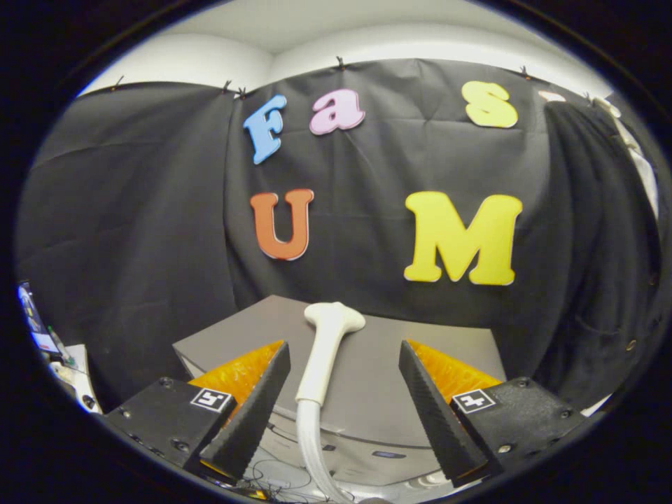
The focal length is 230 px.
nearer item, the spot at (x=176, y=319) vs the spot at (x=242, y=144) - The spot at (x=176, y=319)
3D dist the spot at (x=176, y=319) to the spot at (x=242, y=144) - 85.2 centimetres
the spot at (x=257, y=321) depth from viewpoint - 40.0 centimetres
